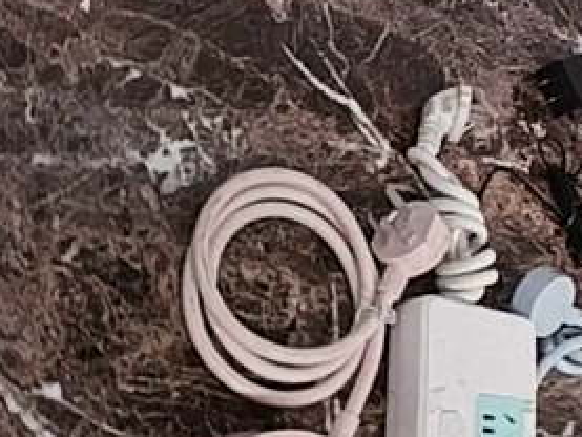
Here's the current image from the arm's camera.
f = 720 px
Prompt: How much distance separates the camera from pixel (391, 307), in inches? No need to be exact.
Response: Around 14 inches.

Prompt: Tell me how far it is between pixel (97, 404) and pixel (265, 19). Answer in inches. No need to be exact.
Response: Around 8 inches.

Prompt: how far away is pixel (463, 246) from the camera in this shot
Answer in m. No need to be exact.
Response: Around 0.36 metres.

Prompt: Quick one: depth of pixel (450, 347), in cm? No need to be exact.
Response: Around 32 centimetres.

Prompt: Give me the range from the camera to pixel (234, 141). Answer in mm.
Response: Around 333 millimetres.

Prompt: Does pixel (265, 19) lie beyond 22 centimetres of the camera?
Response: Yes.

